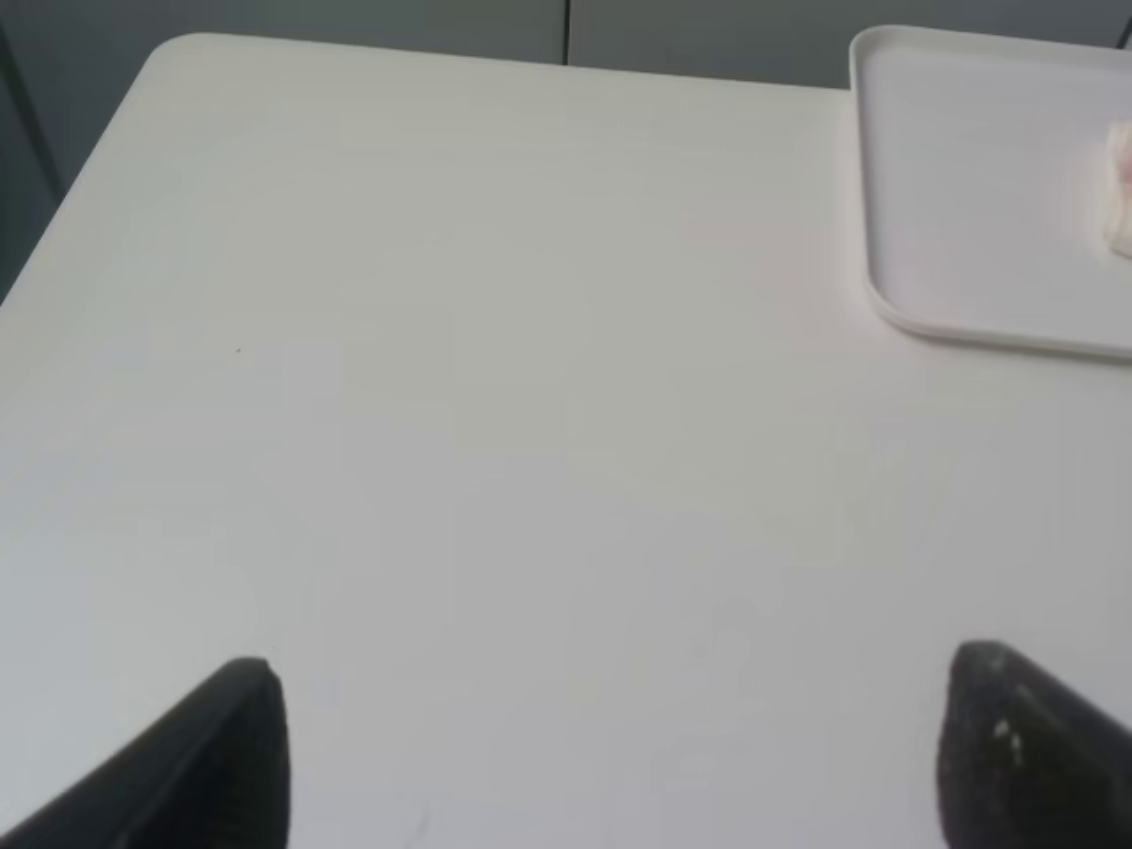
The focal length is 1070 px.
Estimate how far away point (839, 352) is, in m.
0.516
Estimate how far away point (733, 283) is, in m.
0.543
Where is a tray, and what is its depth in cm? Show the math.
Location: (991, 197)
Edges: (862, 194), (1118, 194)
Apparent size = 1118 - 862 = 256 px
Real size ≈ 14.3 cm
Distance from the camera = focal length · real size / apparent size = 1070 · 14.3 / 256 = 59.8 cm
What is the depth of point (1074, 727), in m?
0.089
